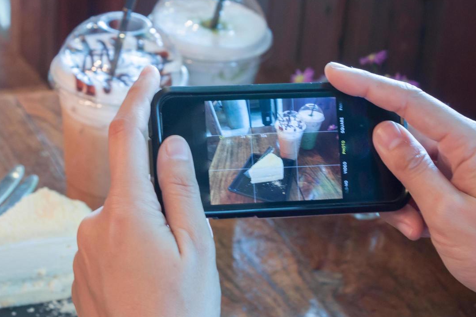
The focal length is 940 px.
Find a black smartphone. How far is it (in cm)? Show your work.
Position in the image: (278, 150)
Endpoints: (151, 125), (403, 186)
Size in the image = √((403 - 151)² + (186 - 125)²) = 259 px
Real size ≈ 14.8 cm
Distance = focal length × real size / size in the image = 940 × 14.8 / 259 = 53.7 cm
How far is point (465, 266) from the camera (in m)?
0.52
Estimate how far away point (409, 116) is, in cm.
52.3
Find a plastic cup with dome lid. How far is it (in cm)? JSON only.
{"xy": [219, 41], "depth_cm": 74.4}
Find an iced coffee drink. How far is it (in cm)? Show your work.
Position in the image: (103, 92)
Endpoints: (69, 196), (132, 14)
Size in the image = √((132 - 69)² + (196 - 14)²) = 193 px
Real size ≈ 13.4 cm
Distance = focal length × real size / size in the image = 940 × 13.4 / 193 = 65.3 cm
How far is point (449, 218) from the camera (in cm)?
50.9
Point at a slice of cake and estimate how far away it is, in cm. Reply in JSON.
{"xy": [24, 254], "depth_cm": 60.9}
